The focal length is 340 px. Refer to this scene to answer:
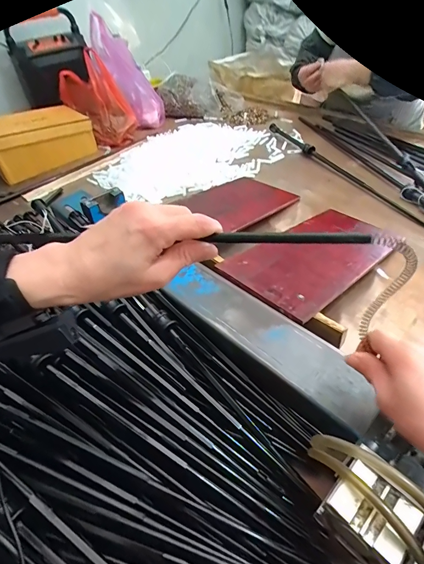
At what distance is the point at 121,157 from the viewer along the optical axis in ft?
3.179

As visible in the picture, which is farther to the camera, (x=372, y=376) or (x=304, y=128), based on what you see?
(x=304, y=128)

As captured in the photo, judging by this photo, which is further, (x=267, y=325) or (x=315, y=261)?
(x=315, y=261)

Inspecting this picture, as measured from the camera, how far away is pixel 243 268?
0.537 metres

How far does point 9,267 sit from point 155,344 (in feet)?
0.740

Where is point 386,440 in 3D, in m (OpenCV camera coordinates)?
(0.164, 0.149, 0.315)

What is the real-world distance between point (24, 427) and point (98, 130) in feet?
2.943

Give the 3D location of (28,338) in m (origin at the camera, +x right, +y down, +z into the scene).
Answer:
(-0.148, 0.045, 0.271)

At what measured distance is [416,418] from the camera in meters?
0.244

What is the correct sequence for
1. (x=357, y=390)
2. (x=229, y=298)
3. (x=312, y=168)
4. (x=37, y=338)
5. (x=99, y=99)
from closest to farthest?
1. (x=37, y=338)
2. (x=357, y=390)
3. (x=229, y=298)
4. (x=312, y=168)
5. (x=99, y=99)

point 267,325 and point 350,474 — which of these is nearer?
point 350,474

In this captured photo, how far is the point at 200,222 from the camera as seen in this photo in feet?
0.868

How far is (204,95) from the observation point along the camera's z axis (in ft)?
3.682

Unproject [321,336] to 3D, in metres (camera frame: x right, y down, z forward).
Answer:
(0.145, 0.071, 0.442)

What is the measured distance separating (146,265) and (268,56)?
170.3cm

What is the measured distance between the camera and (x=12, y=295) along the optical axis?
0.234 m

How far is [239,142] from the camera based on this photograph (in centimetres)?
97.8

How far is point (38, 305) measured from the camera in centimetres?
24.8

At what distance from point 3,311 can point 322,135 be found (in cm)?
99.8

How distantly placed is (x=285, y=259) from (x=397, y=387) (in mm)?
322

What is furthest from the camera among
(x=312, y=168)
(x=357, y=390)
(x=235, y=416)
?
(x=312, y=168)

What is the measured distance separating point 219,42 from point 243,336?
5.421ft

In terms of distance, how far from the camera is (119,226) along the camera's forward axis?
0.839ft
